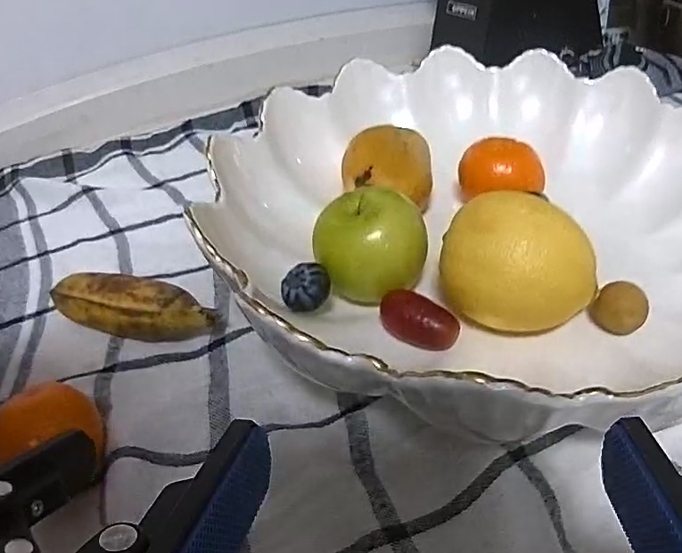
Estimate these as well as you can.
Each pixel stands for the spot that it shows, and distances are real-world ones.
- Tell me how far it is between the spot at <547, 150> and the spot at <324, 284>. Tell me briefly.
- Just about 7.3 in.
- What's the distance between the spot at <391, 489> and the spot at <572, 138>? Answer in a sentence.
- I get 9.6 in.
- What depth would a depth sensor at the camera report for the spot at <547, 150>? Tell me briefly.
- Roughly 12.5 in.
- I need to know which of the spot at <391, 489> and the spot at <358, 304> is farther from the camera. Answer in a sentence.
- I'd go with the spot at <358, 304>.
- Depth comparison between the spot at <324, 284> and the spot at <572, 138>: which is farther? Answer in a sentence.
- The spot at <572, 138> is the farther one.
